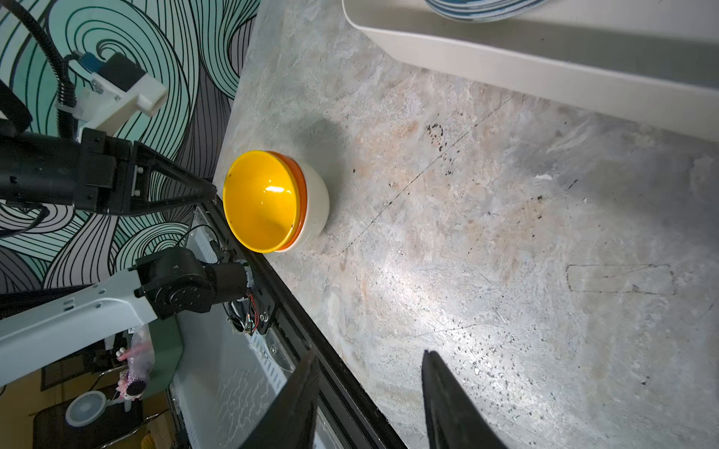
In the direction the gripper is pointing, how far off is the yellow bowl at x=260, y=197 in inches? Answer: 9.9
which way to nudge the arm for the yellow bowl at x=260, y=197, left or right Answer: left
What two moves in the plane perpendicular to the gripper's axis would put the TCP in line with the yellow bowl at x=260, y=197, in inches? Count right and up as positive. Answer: -5.5, -1.4
